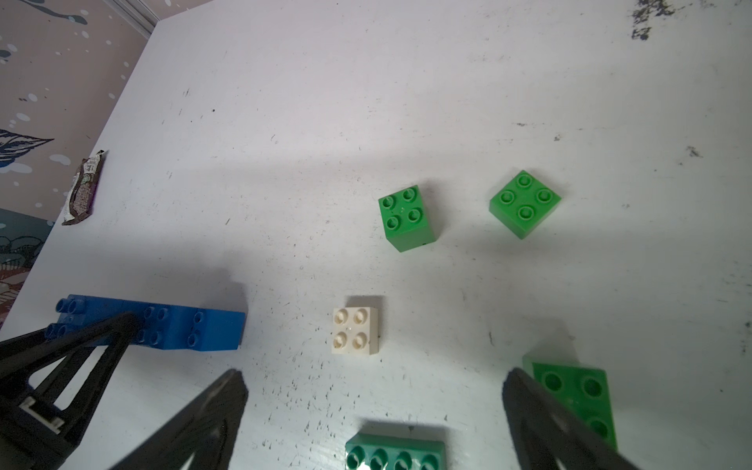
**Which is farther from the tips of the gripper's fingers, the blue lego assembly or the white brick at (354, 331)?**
blue lego assembly

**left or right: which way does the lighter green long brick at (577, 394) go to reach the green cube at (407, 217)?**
left

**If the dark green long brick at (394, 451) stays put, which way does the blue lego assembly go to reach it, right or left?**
right

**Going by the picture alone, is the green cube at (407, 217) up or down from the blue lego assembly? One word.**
up

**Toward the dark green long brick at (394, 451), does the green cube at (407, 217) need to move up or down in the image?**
down

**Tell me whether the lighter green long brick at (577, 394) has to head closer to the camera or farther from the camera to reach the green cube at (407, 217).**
farther

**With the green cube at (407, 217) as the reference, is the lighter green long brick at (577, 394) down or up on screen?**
down

